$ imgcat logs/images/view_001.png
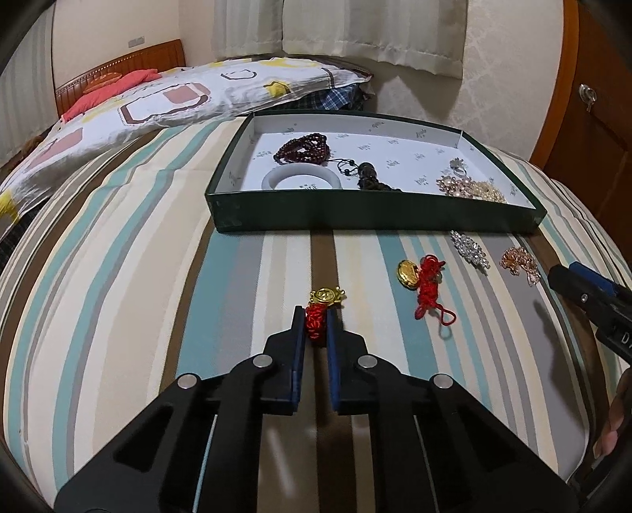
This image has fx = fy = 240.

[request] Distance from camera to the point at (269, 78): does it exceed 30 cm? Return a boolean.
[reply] True
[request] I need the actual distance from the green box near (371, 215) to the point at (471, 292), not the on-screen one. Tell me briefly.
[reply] Around 9.3 cm.
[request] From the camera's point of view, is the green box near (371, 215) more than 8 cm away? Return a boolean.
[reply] True
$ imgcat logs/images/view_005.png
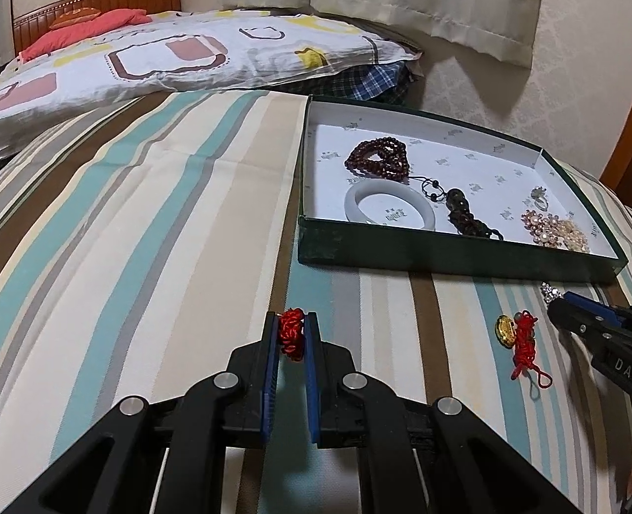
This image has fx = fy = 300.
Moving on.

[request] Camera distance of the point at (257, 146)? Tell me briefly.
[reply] Depth: 27.2 cm.
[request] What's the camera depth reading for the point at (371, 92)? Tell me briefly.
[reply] It's about 76.2 cm away.
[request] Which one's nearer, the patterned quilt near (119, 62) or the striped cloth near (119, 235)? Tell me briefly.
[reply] The striped cloth is in front.
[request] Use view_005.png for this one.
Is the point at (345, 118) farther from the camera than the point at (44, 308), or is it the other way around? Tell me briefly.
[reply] The farther one is the point at (345, 118).
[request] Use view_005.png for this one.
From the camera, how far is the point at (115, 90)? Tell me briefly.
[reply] Approximately 38.0 cm.
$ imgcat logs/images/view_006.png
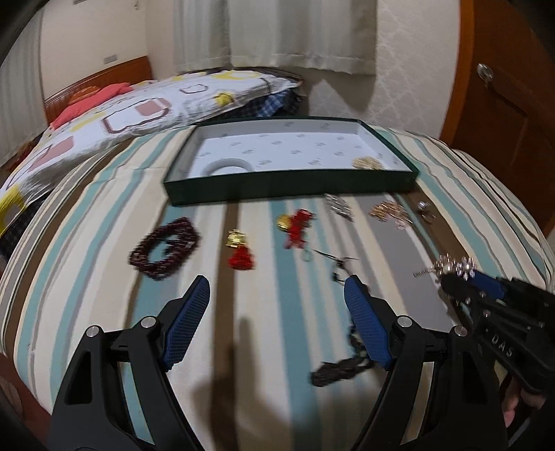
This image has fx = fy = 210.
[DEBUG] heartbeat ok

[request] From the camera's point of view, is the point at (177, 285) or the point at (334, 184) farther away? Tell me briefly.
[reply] My answer is the point at (334, 184).
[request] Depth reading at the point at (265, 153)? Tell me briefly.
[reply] 32.9 cm from the camera.
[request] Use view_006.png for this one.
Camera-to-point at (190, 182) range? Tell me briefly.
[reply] It's 21.7 cm away.
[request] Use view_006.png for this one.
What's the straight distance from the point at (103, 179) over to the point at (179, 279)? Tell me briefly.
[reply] My estimate is 29.8 cm.
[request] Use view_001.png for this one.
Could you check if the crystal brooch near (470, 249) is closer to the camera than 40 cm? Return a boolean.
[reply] True
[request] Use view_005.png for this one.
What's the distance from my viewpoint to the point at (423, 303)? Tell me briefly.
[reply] Close to 17.2 cm.
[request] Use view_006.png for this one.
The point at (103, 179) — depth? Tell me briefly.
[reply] The depth is 29.2 cm.
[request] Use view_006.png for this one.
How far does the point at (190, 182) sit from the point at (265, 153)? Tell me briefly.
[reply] Best guess: 15.2 cm.
